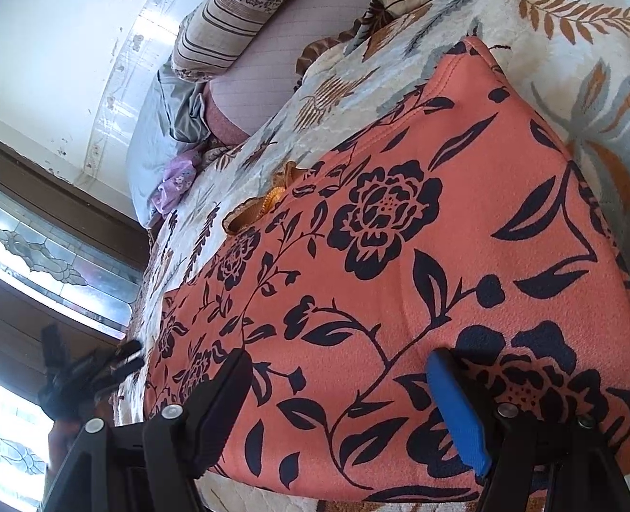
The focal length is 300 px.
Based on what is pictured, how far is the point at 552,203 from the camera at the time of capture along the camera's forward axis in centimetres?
8.0

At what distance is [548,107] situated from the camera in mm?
120

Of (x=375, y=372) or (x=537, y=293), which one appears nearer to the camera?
(x=537, y=293)

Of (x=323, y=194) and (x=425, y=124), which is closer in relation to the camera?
(x=425, y=124)

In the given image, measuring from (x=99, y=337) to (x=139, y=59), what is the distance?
3.625 ft

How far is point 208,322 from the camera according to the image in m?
0.27

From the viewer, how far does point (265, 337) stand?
177mm

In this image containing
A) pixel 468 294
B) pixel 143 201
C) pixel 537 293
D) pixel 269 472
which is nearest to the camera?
pixel 537 293

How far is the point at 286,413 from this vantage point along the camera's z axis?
0.454ft

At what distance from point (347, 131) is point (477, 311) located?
0.26 m

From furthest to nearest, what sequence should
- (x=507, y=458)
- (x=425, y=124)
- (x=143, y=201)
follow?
(x=143, y=201)
(x=425, y=124)
(x=507, y=458)

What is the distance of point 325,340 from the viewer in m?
0.14

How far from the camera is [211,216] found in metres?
0.55

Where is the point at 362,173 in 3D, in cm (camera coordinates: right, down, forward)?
(3.1, -5.6, 19.1)

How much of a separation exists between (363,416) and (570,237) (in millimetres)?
107

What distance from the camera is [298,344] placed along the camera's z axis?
0.15 metres

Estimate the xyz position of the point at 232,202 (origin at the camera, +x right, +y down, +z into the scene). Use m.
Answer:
(-0.140, -0.091, 0.481)

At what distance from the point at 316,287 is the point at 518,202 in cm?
11.6

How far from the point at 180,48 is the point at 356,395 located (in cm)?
70.8

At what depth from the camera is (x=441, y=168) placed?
0.449 ft

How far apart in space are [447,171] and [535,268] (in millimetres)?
70

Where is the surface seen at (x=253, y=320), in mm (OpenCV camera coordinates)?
(-43, 45, 201)

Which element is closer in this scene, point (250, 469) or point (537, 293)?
point (537, 293)
